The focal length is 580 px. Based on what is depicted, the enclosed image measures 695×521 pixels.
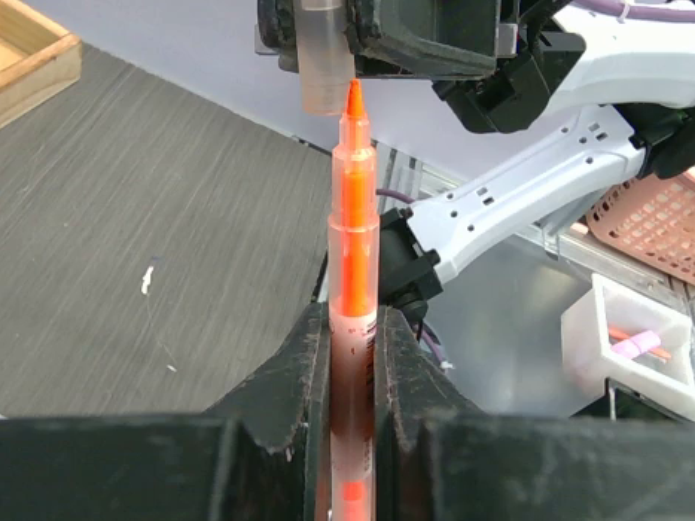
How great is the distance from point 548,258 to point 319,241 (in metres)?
0.34

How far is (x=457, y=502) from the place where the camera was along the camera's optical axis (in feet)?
0.13

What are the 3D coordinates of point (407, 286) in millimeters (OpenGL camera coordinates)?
(48, -21, -471)

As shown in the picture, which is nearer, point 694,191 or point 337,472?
point 337,472

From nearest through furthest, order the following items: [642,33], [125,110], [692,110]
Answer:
[642,33] → [692,110] → [125,110]

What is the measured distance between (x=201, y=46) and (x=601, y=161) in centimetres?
51.6

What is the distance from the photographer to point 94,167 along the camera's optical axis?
1.950 ft

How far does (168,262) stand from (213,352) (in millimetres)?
102

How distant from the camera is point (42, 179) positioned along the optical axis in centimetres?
56.1

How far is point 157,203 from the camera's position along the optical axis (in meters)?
0.60

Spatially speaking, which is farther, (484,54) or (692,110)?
(692,110)

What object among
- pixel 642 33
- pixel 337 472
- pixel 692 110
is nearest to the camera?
pixel 337 472

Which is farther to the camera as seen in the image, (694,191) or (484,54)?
(694,191)

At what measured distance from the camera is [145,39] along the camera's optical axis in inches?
29.20

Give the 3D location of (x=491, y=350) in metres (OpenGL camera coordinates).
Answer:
(0.163, -0.101, -0.656)

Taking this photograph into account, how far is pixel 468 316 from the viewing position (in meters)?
0.67

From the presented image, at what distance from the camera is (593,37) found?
319mm

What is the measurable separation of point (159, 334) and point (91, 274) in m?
0.08

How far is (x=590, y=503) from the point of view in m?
0.03

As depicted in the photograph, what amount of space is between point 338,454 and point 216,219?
508 millimetres

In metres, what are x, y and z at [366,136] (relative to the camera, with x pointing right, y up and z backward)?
(0.003, 0.022, -0.103)

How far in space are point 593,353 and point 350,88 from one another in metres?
0.60

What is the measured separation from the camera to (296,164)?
71.7cm
